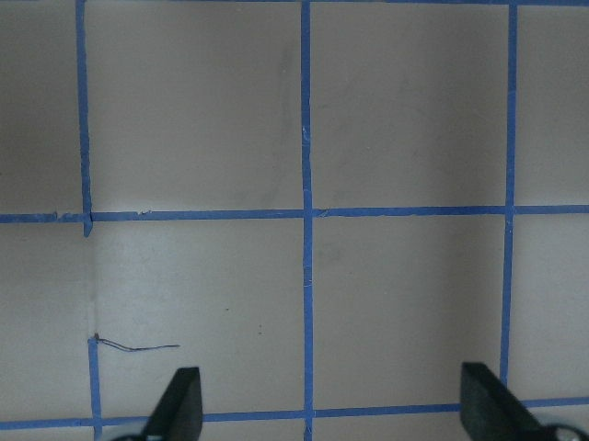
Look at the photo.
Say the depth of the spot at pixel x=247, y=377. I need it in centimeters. around 50.3 cm
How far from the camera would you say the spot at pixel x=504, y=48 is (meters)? around 0.488 m
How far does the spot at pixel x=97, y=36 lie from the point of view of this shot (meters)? around 0.462 m
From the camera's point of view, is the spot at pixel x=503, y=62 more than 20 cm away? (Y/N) Y
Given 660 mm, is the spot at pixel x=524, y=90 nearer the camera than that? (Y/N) Y
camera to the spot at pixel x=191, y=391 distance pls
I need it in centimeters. around 13.4 cm
